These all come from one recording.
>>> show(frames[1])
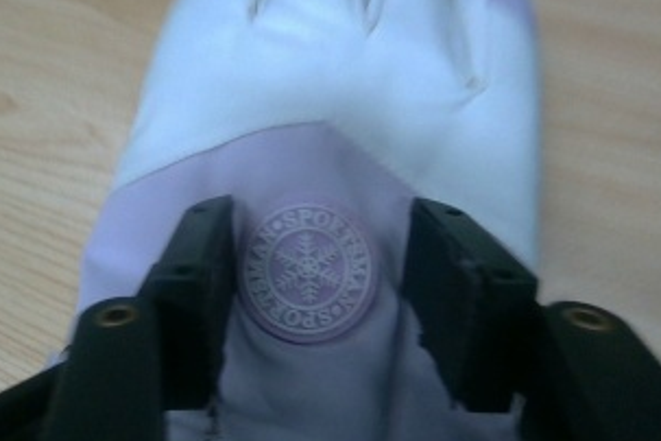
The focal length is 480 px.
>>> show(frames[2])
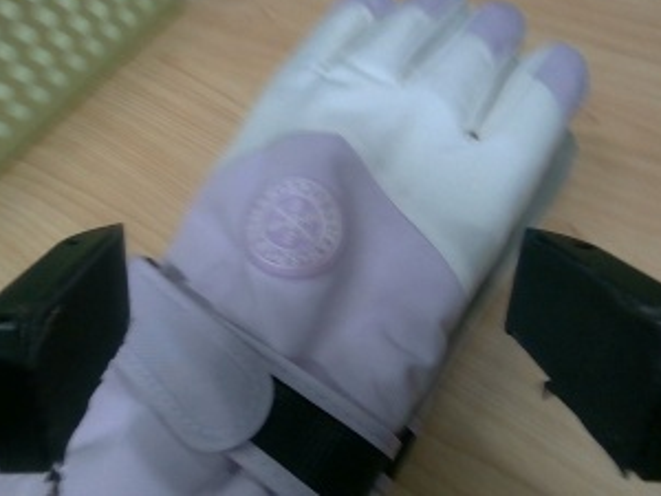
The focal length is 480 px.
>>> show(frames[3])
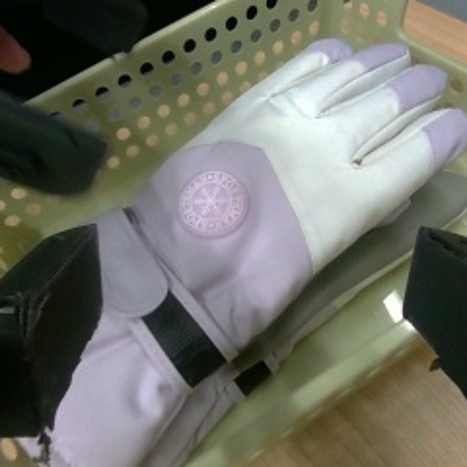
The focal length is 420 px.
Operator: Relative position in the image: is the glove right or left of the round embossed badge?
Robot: right
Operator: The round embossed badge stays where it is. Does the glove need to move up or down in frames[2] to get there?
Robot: up
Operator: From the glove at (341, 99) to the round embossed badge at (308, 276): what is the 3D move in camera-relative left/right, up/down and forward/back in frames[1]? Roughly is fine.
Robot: left 1 cm, down 4 cm, back 1 cm
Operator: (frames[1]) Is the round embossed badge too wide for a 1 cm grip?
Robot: yep
